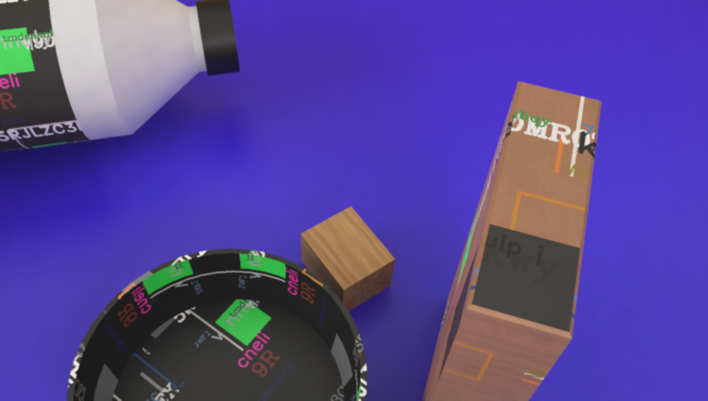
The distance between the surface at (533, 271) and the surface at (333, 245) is 118 mm.
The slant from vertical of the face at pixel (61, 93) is 17 deg.
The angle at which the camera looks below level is 54 deg.
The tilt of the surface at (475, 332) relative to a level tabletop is 90 deg.
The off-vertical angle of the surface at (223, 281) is 12 deg.
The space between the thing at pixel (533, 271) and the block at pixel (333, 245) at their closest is 22 mm.
